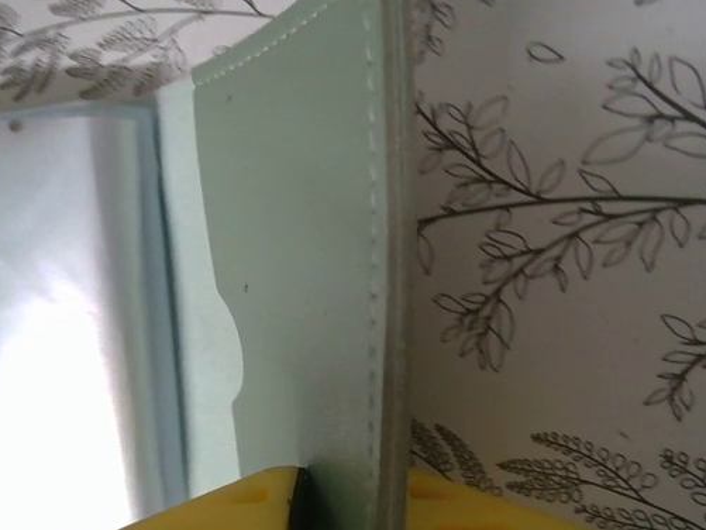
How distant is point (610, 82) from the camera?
0.270 feet

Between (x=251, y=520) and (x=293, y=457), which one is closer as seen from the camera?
(x=251, y=520)

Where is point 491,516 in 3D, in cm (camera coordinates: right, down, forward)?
(1.8, 3.3, 7.1)

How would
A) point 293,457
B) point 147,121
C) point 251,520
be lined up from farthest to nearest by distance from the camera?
point 147,121
point 293,457
point 251,520

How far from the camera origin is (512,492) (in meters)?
0.092

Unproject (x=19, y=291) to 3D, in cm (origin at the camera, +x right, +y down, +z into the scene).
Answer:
(-6.7, 0.5, 10.7)

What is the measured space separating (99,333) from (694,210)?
10.4cm

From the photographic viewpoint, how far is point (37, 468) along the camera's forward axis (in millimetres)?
109

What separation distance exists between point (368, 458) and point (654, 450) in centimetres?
4.4

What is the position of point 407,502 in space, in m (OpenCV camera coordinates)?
(0.007, 0.032, 0.074)

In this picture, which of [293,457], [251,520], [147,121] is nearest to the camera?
[251,520]

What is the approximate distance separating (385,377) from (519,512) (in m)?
0.025

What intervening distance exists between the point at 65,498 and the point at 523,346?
0.314 ft

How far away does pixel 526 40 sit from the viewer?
8.7 cm

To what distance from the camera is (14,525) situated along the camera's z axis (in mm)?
110

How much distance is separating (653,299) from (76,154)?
10.3 centimetres

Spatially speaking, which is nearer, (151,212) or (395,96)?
(395,96)

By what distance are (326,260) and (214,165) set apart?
37mm

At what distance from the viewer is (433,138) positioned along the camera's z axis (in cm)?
9.4

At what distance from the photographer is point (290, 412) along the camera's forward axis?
93 millimetres

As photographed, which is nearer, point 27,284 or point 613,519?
point 613,519

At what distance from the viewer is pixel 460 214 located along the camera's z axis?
9.3 centimetres

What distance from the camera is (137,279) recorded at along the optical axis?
0.109 m
